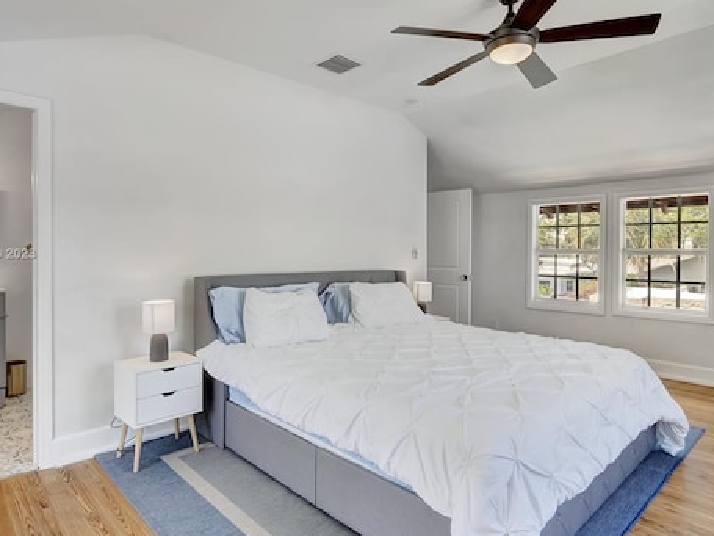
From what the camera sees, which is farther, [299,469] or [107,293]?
[107,293]

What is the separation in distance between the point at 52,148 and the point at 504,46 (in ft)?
9.08

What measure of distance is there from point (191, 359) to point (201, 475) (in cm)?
73

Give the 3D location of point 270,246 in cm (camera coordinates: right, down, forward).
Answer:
(-77, -19, 397)

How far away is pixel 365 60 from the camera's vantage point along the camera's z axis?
3.57m

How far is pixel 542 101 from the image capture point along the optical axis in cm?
444

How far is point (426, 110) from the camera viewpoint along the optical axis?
503cm

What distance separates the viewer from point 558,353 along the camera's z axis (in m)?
2.96

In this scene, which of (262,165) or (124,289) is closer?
(124,289)

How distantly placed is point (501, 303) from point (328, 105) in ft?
12.3

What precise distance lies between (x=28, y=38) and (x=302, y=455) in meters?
2.92

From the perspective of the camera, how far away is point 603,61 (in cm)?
383

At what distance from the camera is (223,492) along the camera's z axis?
8.37 ft

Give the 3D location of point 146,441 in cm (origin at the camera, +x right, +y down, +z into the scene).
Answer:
(-152, 124, 325)

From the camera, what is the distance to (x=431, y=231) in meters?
6.50

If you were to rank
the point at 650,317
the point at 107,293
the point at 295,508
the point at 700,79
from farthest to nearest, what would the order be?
the point at 650,317 → the point at 700,79 → the point at 107,293 → the point at 295,508

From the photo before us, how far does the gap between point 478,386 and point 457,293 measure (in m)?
4.04

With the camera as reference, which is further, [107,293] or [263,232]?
[263,232]

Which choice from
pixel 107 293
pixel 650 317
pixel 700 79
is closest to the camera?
pixel 107 293

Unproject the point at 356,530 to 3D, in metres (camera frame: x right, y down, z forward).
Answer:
(-0.01, 1.21, 2.15)

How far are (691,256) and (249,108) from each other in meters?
4.80

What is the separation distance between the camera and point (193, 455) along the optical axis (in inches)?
119

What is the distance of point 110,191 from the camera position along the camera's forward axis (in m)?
3.03
